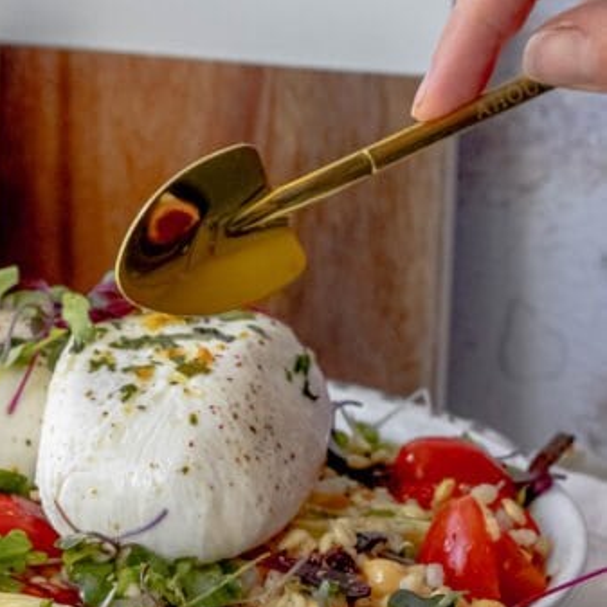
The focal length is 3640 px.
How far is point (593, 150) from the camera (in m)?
1.282
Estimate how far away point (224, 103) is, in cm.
131.0
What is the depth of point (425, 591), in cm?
99.4
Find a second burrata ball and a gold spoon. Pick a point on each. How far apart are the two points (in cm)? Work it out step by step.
Second burrata ball: pixel (184, 434), depth: about 99.1 cm
Gold spoon: pixel (249, 224), depth: about 102.9 cm
Difference across the image: about 6.0 cm
Depth difference = 102.9 - 99.1 = 3.8 cm
Distance = sqrt(difference across the image^2 + depth difference^2) = sqrt(6.0^2 + 3.8^2) = 7.1 cm
